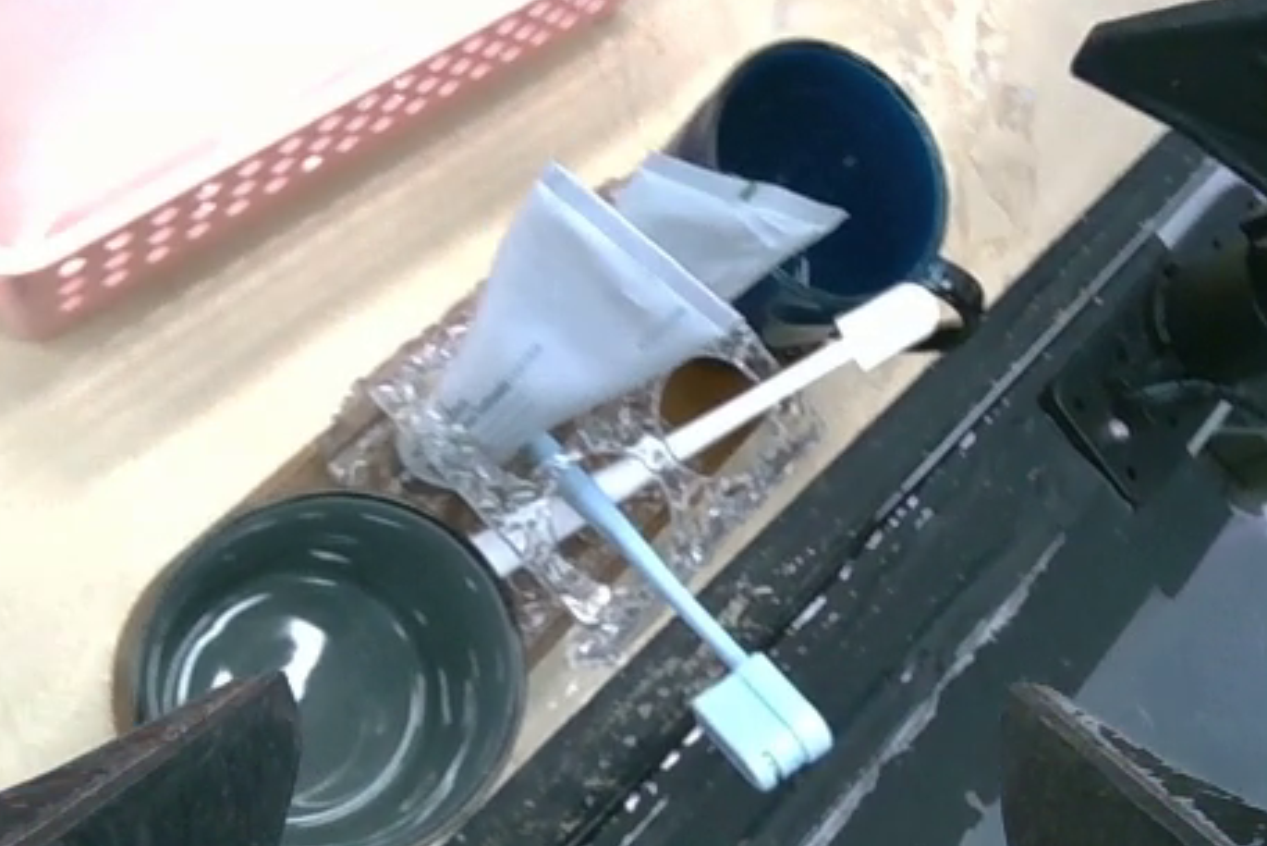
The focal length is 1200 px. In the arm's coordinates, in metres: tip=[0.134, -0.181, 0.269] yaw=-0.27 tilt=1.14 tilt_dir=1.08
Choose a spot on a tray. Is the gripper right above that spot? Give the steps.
Tray: at (103, 29)
Where the gripper would land: (346, 762)
Offset right in the picture ≈ -0.093 m
Offset up in the picture ≈ 0.238 m
Picture right, in the arm's axes = (cos(yaw), sin(yaw)) = (cos(-0.27), sin(-0.27)) = (0.964, -0.267)
Picture up, in the arm's axes = (-sin(yaw), cos(yaw)) = (0.267, 0.964)
Move = offset right × picture right + offset up × picture up = -0.093 × (0.964, -0.267) + 0.238 × (0.267, 0.964) = (-0.026, 0.254) m
Target = tip + move = (0.134, -0.181) + (-0.026, 0.254) = (0.108, 0.073) m
Distance to move = √((-0.026)² + 0.254²) = 0.255 m
Lined up (within 0.02 m)? 0.255 ≥ 0.02, so no
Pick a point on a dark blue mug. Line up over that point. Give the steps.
Dark blue mug: at (813, 126)
Where the gripper would land: (346, 762)
Offset right in the picture ≈ 0.132 m
Offset up in the picture ≈ 0.215 m
Picture right, in the arm's axes = (cos(yaw), sin(yaw)) = (cos(-0.27), sin(-0.27)) = (0.964, -0.267)
Picture up, in the arm's axes = (-sin(yaw), cos(yaw)) = (0.267, 0.964)
Move = offset right × picture right + offset up × picture up = 0.132 × (0.964, -0.267) + 0.215 × (0.267, 0.964) = (0.185, 0.172) m
Target = tip + move = (0.134, -0.181) + (0.185, 0.172) = (0.319, -0.009) m
Distance to move = √(0.185² + 0.172²) = 0.253 m
Lined up to begin with (within 0.02 m)? 0.253 ≥ 0.02, so no
